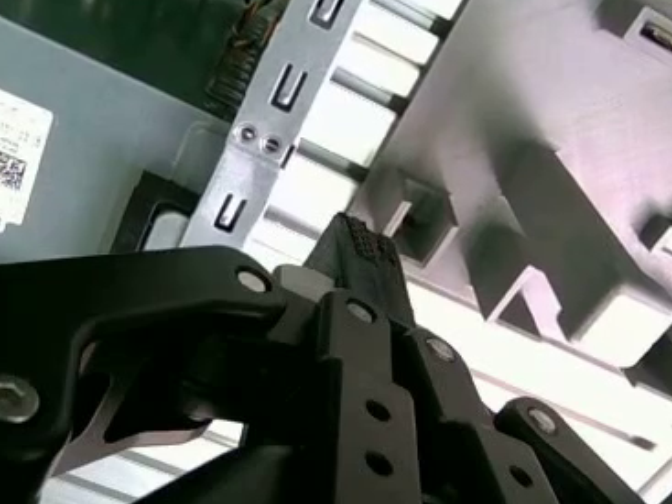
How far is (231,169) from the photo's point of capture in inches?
7.47

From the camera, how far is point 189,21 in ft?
0.88

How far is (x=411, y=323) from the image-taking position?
135 millimetres

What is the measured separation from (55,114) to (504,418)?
144 millimetres

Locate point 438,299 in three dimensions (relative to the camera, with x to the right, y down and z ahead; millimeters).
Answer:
(58, 28, 414)

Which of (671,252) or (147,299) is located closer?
(147,299)

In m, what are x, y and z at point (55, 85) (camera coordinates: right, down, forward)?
(-0.075, -0.044, 0.192)

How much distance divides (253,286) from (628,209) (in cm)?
31.2

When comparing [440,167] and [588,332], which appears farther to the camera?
[440,167]

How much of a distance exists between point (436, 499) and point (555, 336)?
13.45 inches

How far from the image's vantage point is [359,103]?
359mm

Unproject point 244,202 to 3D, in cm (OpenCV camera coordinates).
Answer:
(-2.5, -1.3, 19.5)

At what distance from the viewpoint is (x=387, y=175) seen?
1.221 feet

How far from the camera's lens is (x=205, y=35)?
261mm

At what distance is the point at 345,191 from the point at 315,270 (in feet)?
0.73

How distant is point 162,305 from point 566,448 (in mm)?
67

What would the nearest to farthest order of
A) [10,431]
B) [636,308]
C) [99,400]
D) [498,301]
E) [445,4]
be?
1. [10,431]
2. [99,400]
3. [636,308]
4. [445,4]
5. [498,301]

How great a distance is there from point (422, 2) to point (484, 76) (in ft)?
0.15

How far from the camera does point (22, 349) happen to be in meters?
0.08

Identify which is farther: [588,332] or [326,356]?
[588,332]

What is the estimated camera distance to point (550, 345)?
0.43 metres

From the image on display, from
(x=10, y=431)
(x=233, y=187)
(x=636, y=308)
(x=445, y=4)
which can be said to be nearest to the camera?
(x=10, y=431)

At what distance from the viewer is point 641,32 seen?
320 millimetres
